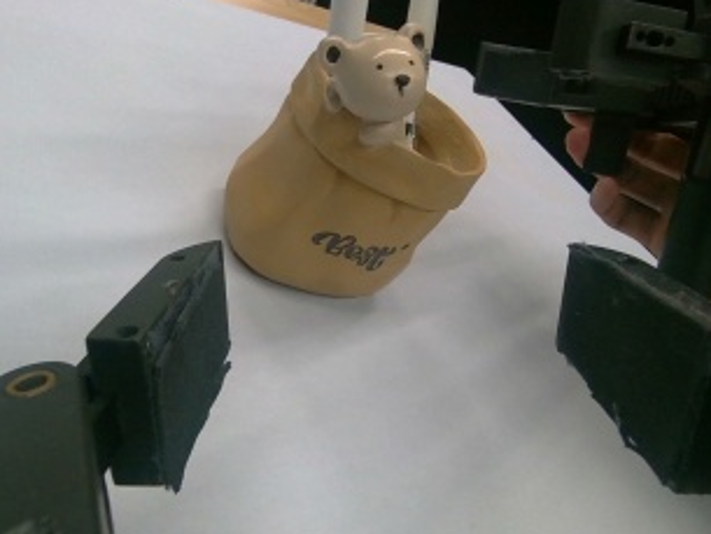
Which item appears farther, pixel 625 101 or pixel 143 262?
pixel 625 101

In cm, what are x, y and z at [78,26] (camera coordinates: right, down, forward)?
(-14.1, -12.2, 25.0)

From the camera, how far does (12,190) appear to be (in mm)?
165

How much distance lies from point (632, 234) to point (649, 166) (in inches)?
1.35

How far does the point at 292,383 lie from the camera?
0.575ft

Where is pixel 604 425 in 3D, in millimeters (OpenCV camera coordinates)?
(129, 82, 264)

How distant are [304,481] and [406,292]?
118 millimetres

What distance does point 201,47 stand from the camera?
306mm

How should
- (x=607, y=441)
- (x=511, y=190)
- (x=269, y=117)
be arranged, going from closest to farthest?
(x=607, y=441) < (x=269, y=117) < (x=511, y=190)

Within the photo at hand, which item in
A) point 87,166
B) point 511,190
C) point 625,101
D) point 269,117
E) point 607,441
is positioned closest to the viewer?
point 87,166

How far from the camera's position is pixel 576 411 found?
0.851ft

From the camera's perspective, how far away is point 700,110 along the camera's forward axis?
0.20 metres

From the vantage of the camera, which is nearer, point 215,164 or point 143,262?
point 143,262

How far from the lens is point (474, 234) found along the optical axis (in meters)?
0.34

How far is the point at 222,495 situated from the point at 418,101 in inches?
4.98

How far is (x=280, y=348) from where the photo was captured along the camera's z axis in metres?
0.18

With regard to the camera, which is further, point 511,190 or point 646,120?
point 511,190

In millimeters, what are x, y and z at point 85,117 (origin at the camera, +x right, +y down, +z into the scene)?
(-114, -63, 208)

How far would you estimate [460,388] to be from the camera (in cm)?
22.2

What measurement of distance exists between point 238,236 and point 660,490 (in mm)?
237

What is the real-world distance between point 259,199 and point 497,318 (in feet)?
0.52

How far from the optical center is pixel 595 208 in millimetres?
262

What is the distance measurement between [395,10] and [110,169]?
4.548ft
